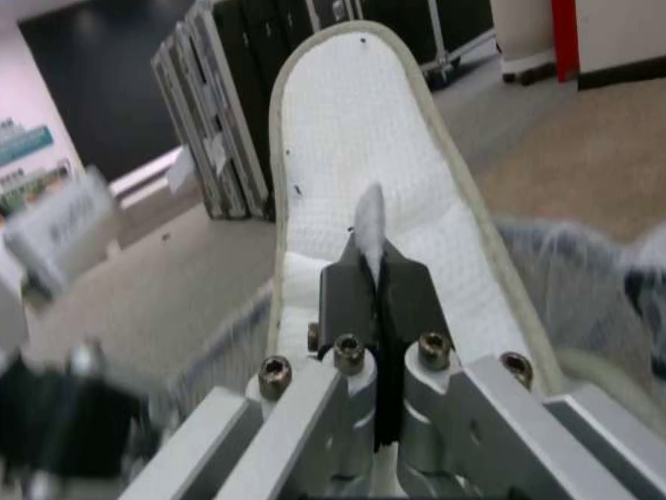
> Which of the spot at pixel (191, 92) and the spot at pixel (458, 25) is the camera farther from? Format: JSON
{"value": "spot at pixel (458, 25)"}
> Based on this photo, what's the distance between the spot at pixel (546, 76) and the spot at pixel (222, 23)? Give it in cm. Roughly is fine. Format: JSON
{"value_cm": 150}
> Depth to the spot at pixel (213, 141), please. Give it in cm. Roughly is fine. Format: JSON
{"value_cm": 166}
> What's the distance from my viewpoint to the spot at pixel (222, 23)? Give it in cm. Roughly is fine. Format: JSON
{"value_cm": 138}
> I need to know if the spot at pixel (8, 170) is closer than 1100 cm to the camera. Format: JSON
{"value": true}
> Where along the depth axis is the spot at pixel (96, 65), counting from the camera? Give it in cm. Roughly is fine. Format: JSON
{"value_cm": 465}
